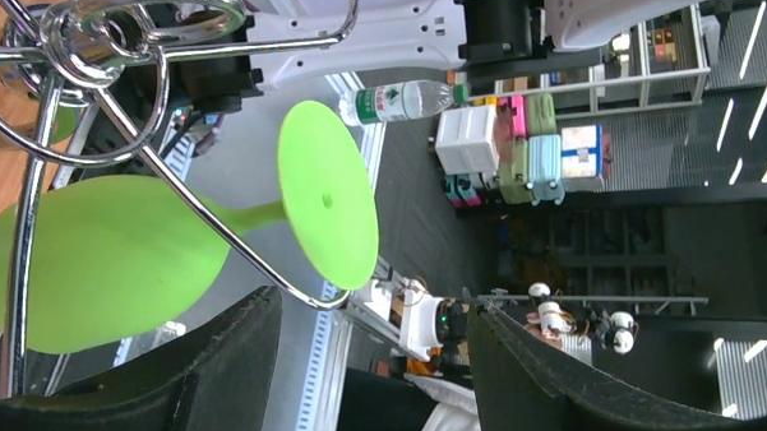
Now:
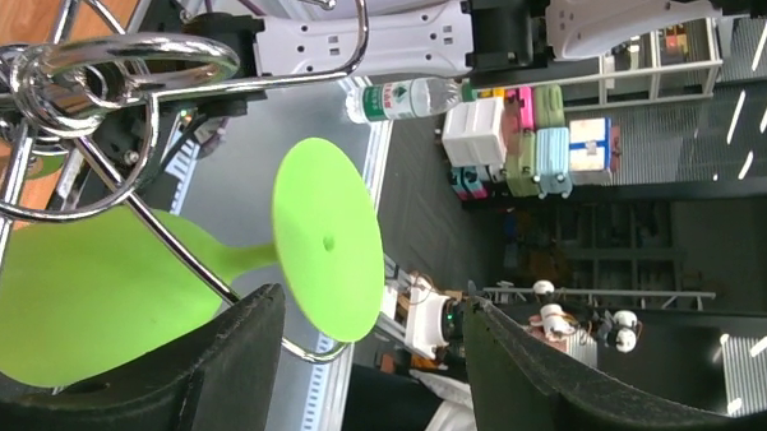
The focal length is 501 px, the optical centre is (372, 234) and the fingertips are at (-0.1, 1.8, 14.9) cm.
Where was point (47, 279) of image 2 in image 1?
[61, 246]
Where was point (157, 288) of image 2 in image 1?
[164, 250]
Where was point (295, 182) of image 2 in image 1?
[297, 140]
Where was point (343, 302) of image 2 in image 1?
[344, 256]
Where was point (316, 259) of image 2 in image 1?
[317, 214]
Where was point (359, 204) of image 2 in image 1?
[355, 168]
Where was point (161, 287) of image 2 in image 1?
[168, 249]
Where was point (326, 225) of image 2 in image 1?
[324, 183]
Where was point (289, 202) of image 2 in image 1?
[291, 157]
